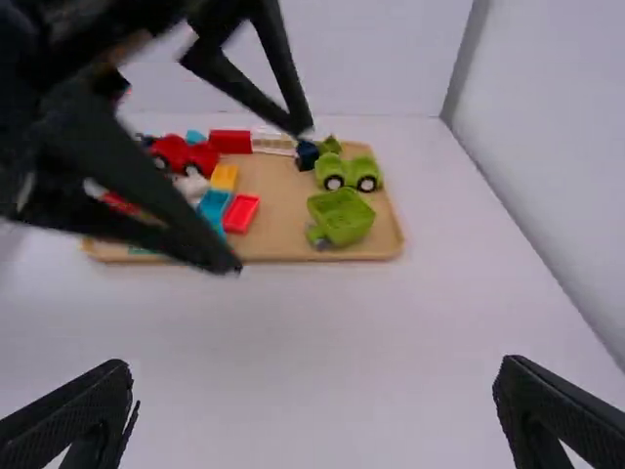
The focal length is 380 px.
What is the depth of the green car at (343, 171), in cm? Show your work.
Physical span ≈ 9.4 cm
Edge pixels: (315, 170), (380, 174)
Apparent span = √((380 − 315)² + (174 − 170)²) = 65 px
Depth = focal length × physical span ÷ apparent span = 380 × 9.4 ÷ 65 = 55.0 cm
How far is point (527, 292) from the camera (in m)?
0.440
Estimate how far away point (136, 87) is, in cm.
68.6
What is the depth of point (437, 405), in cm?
33.4
